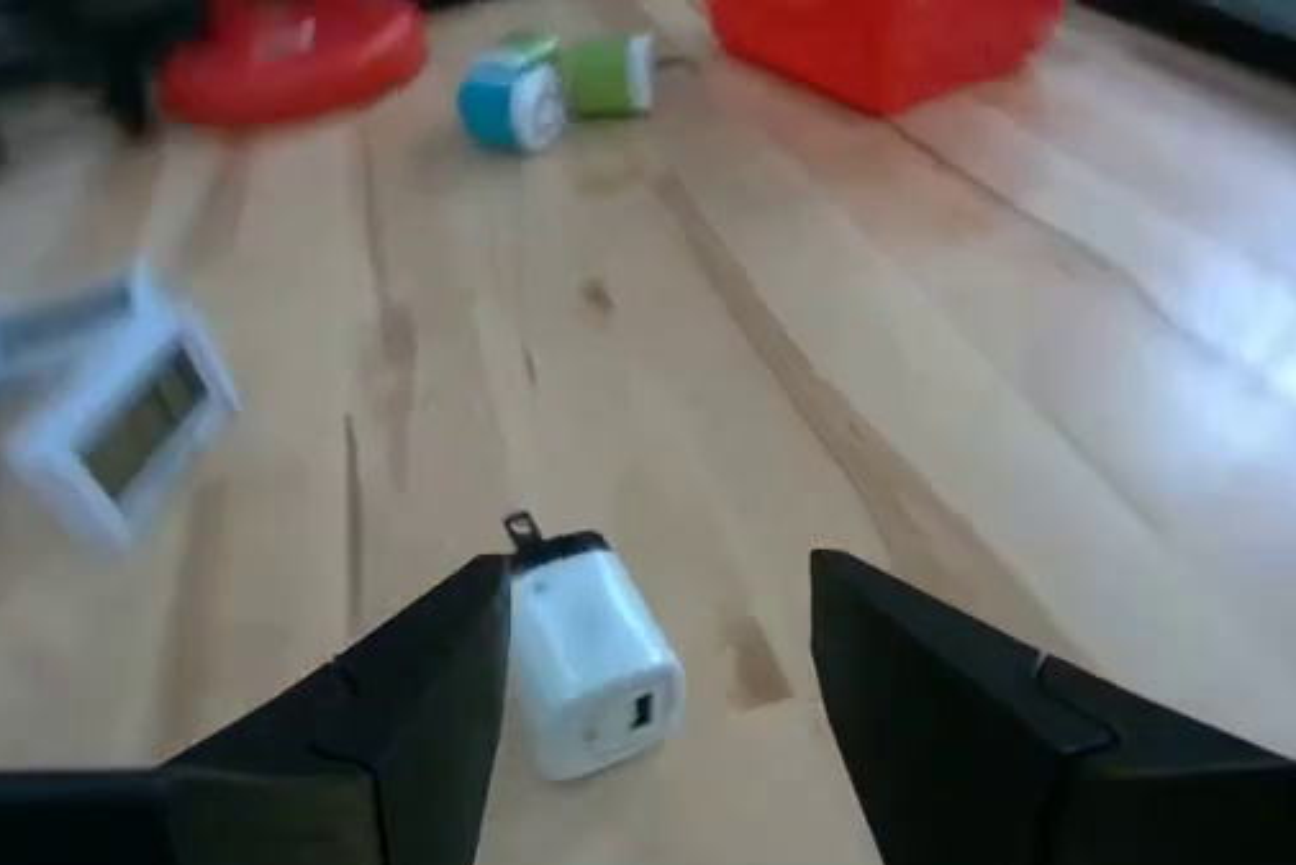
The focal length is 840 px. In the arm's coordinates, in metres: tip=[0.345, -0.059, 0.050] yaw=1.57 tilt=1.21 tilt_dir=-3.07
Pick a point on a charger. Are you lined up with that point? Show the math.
Charger: at (591, 653)
Going straight down, the gripper lands at: (719, 814)
Gap right in the picture ≈ -0.018 m
Gap up in the picture ≈ 0.016 m
Picture right, in the arm's axes = (cos(yaw), sin(yaw)) = (cos(1.57), sin(1.57)) = (0.001, 1.000)
Picture up, in the arm's axes = (-sin(yaw), cos(yaw)) = (-1.000, 0.001)
Move = gap right × picture right + gap up × picture up = -0.018 × (0.001, 1.000) + 0.016 × (-1.000, 0.001) = (-0.016, -0.018) m
New position = tip + move = (0.345, -0.059) + (-0.016, -0.018) = (0.329, -0.077) m
Distance to move = √((-0.016)² + (-0.018)²) = 0.024 m
Lined up (within 0.02 m)? 0.024 ≥ 0.02, so no
